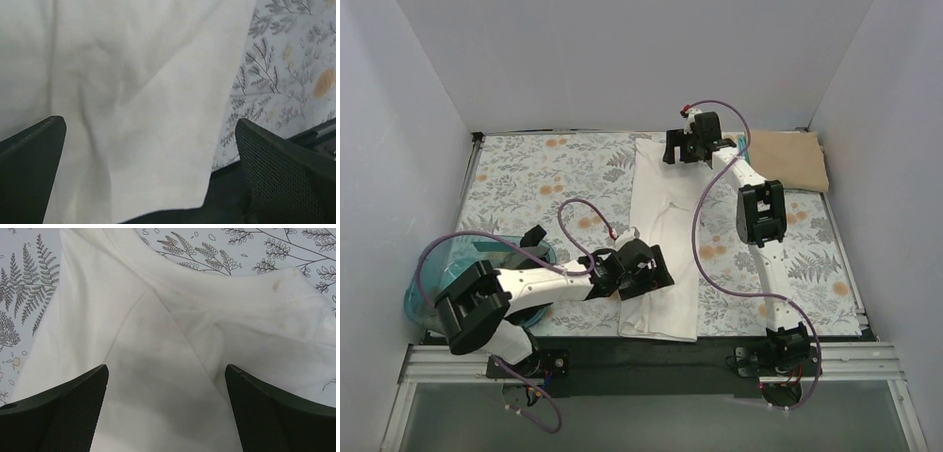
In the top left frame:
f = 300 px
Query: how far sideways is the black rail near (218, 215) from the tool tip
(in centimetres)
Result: 7.8 cm right
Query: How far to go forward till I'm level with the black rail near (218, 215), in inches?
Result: 0.9 in
